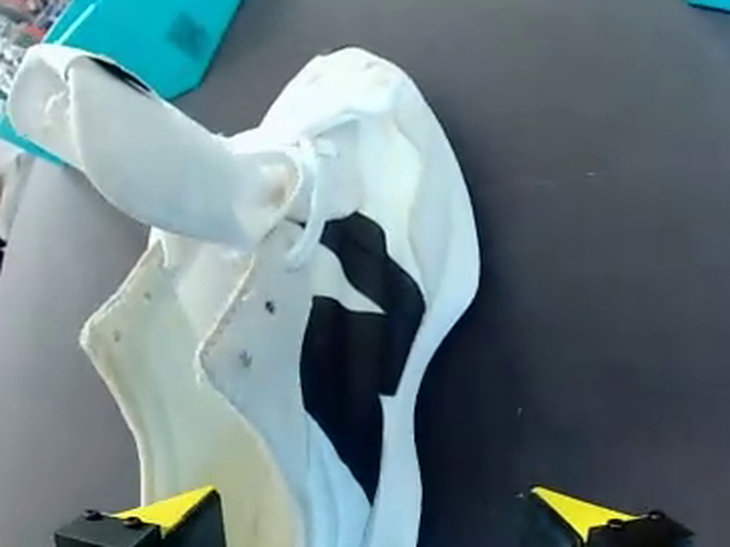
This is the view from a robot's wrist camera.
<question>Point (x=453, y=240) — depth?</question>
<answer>approximately 6.7 inches</answer>
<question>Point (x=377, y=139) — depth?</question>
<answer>approximately 6.3 inches</answer>
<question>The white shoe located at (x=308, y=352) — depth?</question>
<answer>approximately 4.5 inches</answer>
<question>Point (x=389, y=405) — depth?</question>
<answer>approximately 5.6 inches</answer>
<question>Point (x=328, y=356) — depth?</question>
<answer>approximately 4.7 inches</answer>
